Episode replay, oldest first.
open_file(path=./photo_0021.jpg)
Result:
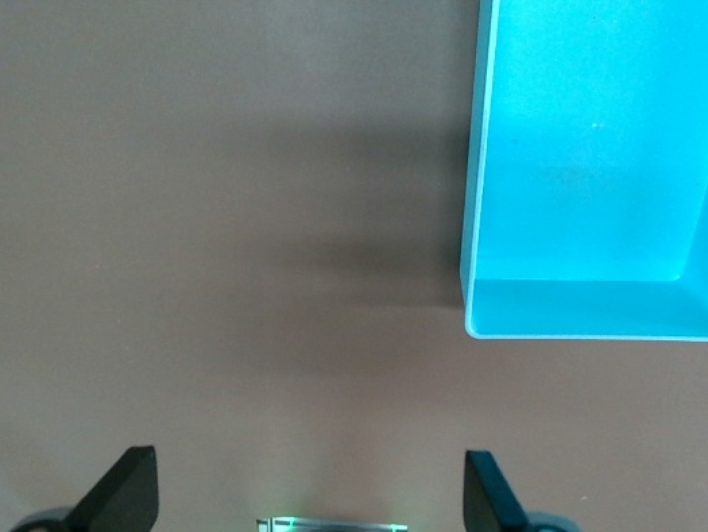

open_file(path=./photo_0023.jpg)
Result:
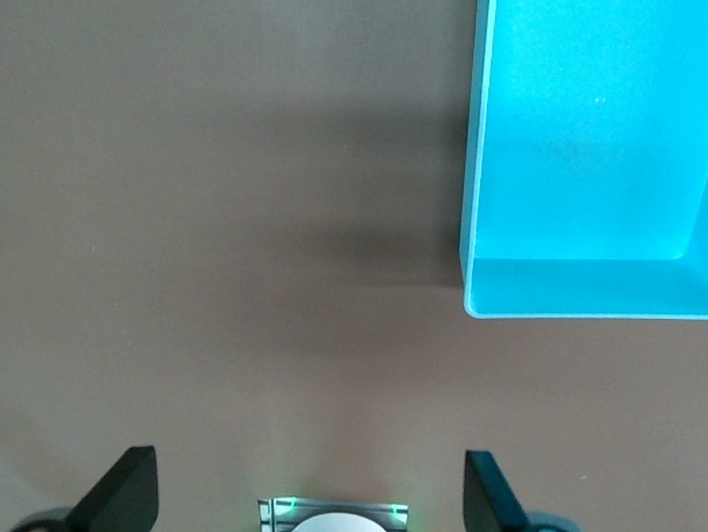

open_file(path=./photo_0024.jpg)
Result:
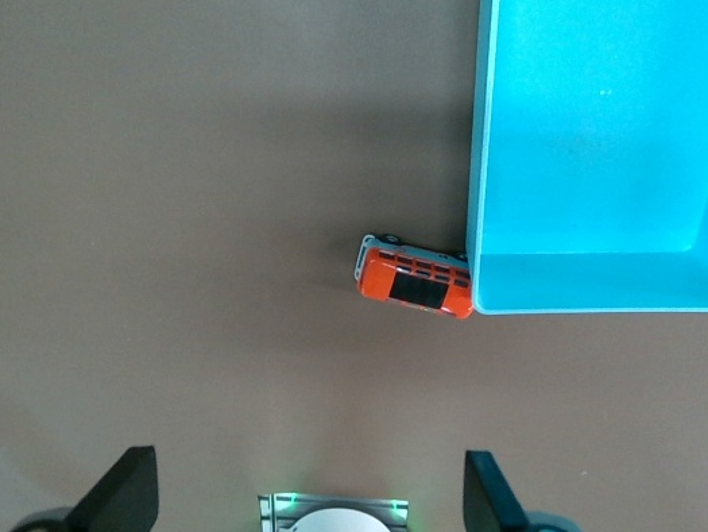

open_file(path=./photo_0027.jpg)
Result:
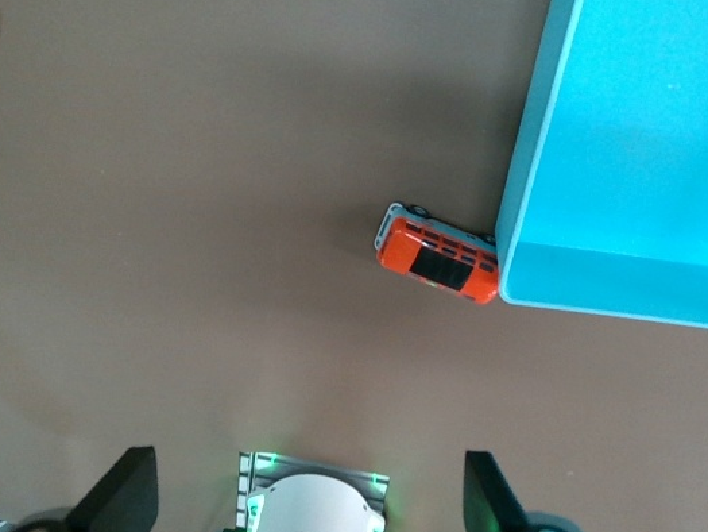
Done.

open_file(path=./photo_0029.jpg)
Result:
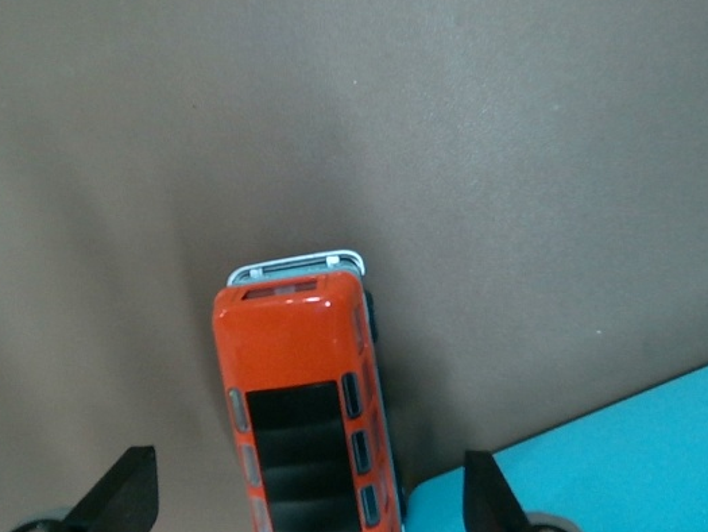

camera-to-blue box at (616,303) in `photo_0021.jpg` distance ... 0.473 m
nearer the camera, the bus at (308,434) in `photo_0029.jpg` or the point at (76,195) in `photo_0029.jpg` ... the bus at (308,434) in `photo_0029.jpg`
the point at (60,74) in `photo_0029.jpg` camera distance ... 0.190 m
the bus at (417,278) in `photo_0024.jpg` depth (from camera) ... 0.467 m
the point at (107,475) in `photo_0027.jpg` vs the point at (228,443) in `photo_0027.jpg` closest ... the point at (107,475) in `photo_0027.jpg`
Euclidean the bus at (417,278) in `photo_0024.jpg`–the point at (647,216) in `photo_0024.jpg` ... 0.228 m
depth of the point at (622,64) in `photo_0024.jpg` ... 0.437 m
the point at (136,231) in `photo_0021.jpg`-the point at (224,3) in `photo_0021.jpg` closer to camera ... the point at (224,3) in `photo_0021.jpg`
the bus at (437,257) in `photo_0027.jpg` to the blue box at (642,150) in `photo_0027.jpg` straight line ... 0.195 m
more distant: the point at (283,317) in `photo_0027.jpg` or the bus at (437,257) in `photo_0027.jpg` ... the point at (283,317) in `photo_0027.jpg`
